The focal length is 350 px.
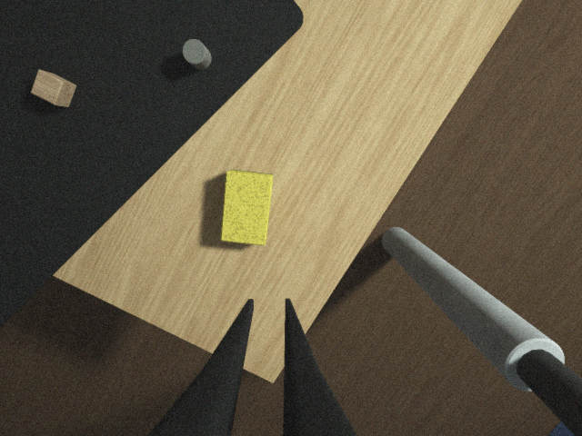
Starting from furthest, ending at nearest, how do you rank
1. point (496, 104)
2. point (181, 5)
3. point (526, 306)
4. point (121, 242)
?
point (526, 306) → point (496, 104) → point (121, 242) → point (181, 5)

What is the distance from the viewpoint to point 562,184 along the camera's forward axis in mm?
1148

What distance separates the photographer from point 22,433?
1308mm

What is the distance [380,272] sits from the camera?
120.1cm

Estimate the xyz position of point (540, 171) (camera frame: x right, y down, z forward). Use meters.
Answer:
(0.807, -0.151, 1.137)

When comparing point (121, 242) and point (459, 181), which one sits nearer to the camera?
point (121, 242)

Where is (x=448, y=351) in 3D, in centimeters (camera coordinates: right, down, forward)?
(57.2, 48.3, 127.4)

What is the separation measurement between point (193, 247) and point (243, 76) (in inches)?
9.34

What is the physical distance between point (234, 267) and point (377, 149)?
0.840 ft

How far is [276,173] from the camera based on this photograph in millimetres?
471

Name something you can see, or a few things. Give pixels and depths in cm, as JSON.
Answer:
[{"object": "cylinder", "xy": [196, 54], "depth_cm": 40.4}, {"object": "sponge", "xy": [245, 207], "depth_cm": 44.4}, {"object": "cube", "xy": [53, 88], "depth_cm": 41.3}]

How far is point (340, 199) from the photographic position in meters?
0.481

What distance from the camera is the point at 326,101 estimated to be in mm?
452

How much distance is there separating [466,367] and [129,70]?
4.611 ft

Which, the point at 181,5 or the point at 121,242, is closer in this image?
the point at 181,5

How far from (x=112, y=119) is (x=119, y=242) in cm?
16.5

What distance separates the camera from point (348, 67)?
0.444m

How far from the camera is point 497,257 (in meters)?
1.199
